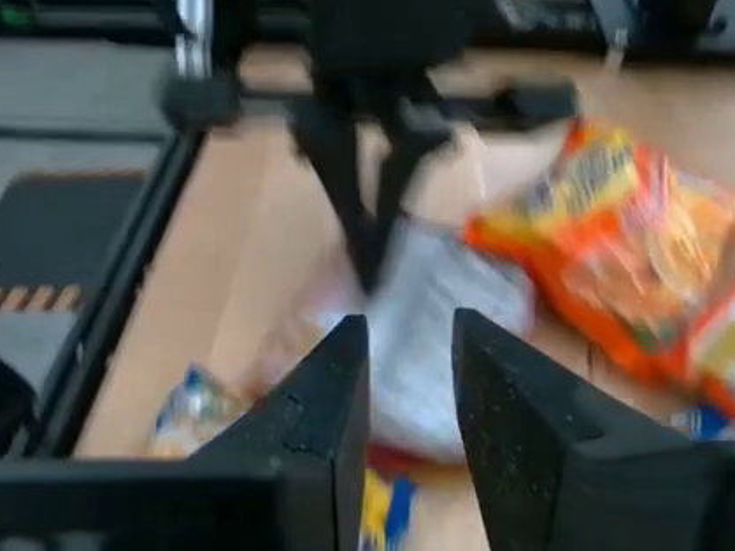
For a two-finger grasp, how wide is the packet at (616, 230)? Approximately 9.8 cm.
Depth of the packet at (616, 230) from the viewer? Approximately 27.9 cm.
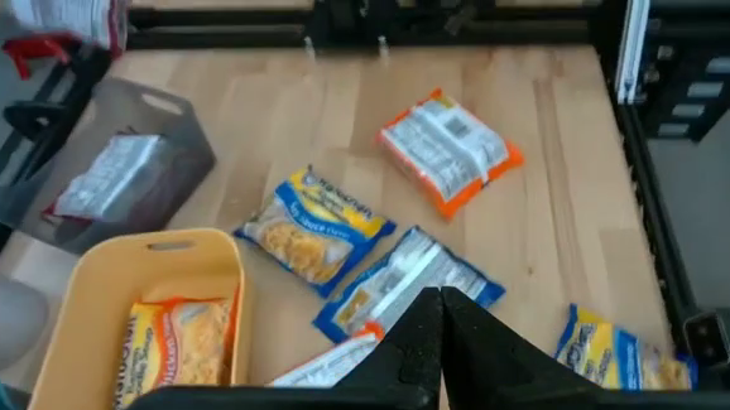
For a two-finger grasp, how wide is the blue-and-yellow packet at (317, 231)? Approximately 12.1 cm.
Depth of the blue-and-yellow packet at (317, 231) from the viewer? Approximately 42.1 cm.
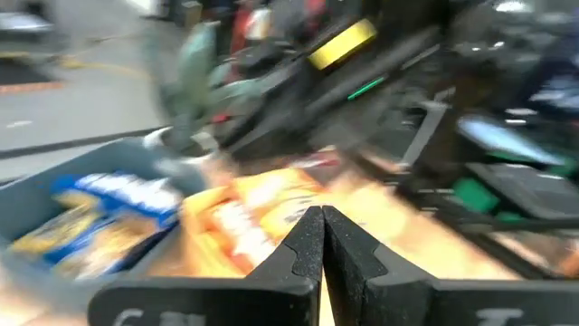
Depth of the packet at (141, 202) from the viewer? Approximately 30.9 cm.
